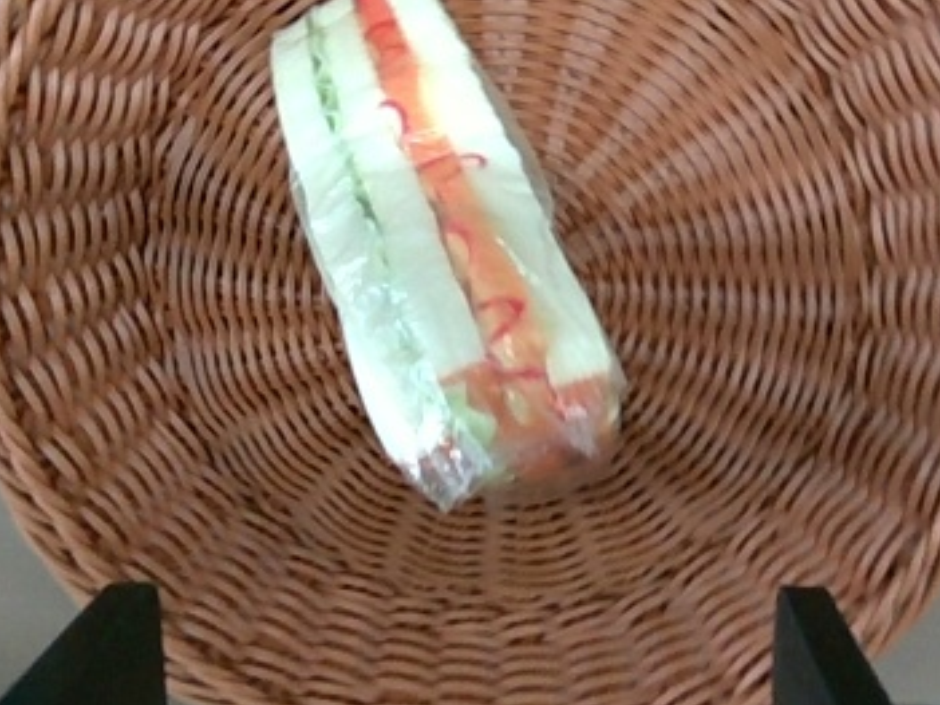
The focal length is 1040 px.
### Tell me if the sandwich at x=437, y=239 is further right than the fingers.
nope

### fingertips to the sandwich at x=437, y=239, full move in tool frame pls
12 mm left, 49 mm up, 64 mm forward

